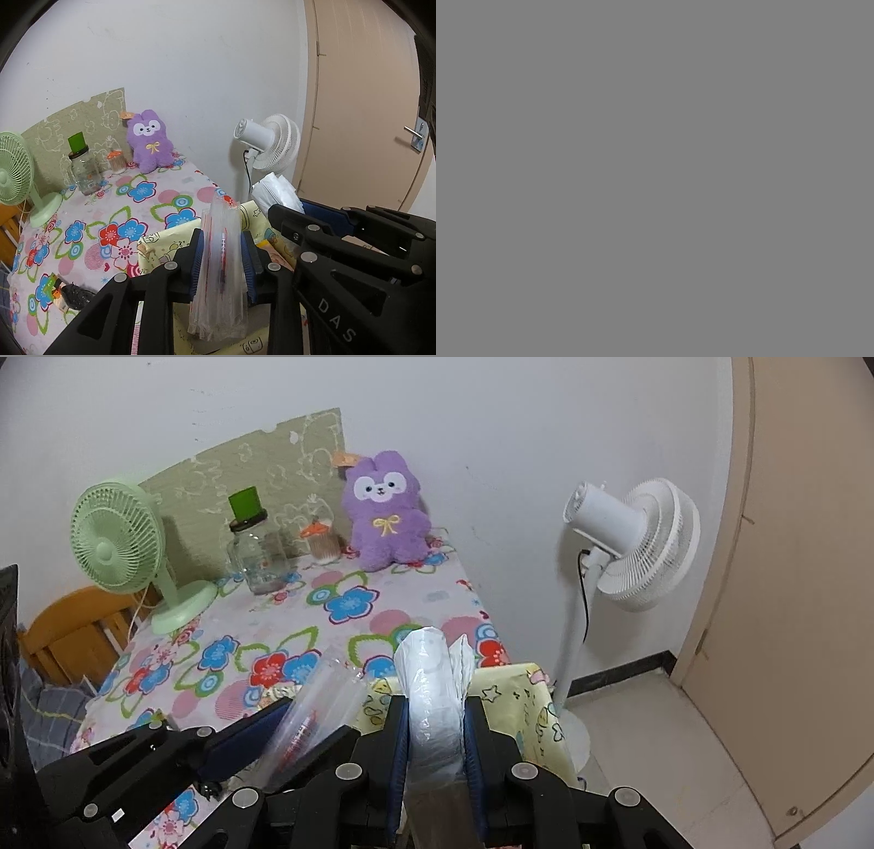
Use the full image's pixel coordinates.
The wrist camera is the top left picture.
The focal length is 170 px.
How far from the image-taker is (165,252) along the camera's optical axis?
0.195 meters

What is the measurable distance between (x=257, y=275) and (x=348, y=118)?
105.4 cm

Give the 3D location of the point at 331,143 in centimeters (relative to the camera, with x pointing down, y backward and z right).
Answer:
(-29.6, -86.3, 70.8)

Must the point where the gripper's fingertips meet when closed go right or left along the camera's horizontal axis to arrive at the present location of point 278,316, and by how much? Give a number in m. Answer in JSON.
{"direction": "right", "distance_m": 0.021}

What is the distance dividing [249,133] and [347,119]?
0.651 metres

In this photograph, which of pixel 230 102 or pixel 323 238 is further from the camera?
pixel 230 102

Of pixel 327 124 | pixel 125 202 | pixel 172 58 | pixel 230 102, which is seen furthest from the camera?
pixel 327 124

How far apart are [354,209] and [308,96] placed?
3.640 feet

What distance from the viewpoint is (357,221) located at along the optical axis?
0.085 metres

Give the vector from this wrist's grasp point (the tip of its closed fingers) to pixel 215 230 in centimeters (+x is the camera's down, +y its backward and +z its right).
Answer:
(-0.7, 1.3, -0.3)

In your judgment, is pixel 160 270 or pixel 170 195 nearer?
pixel 160 270

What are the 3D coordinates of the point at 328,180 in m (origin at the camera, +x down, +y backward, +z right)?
(-0.070, -0.982, 0.744)

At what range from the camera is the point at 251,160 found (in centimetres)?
72.7

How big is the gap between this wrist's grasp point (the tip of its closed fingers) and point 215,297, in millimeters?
51

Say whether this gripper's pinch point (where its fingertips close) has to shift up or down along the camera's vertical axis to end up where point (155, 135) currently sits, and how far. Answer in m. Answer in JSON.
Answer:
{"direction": "up", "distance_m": 0.210}

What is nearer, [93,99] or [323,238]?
[323,238]

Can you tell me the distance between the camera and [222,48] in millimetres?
521

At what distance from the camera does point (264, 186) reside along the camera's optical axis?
0.428 ft

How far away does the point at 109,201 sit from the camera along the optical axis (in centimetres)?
38.5

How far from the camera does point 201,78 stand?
1.848ft

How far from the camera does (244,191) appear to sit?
3.523 feet

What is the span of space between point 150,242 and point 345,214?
7.54 inches

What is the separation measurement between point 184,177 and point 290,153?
0.420 meters

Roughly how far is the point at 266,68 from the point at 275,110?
10.44 inches

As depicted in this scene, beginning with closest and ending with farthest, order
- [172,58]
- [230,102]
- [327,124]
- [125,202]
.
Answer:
[125,202], [172,58], [230,102], [327,124]

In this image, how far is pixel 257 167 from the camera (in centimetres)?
73.1

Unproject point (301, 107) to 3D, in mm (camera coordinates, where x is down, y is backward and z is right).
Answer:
(-558, -930, 550)
